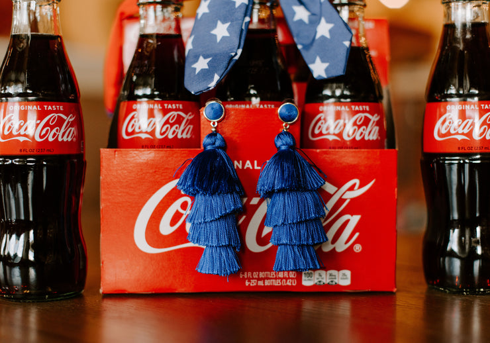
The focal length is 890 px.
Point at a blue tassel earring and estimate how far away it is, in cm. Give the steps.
Location: (214, 200)
Endpoints: (210, 100), (218, 274)
Size in pixels = √((218 − 210)² + (274 − 100)²) = 174 px
True size ≈ 10.4 cm
Distance from the camera = focal length × true size ÷ size in pixels = 890 × 10.4 ÷ 174 = 53.2 cm
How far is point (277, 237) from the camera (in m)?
0.537
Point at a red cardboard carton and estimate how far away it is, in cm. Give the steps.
Location: (249, 146)
Endpoints: (102, 220), (394, 216)
Size in pixels = √((394 − 102)² + (220 − 216)²) = 292 px
True size ≈ 18.0 cm
Distance from the camera = focal length × true size ÷ size in pixels = 890 × 18.0 ÷ 292 = 54.9 cm
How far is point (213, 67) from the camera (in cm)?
55.7
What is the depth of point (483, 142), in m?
0.555
